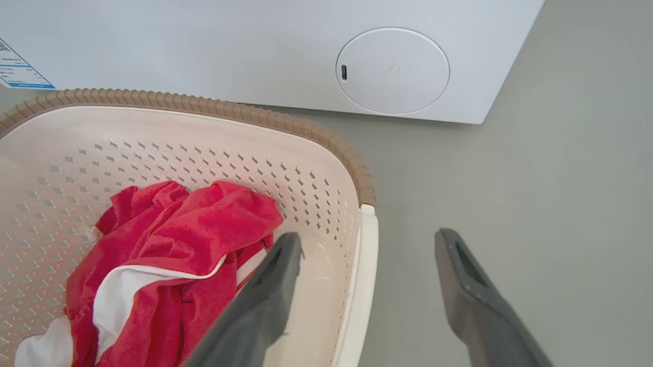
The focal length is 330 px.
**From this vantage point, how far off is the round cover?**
That's 285 mm.

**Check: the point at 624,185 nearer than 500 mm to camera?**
yes

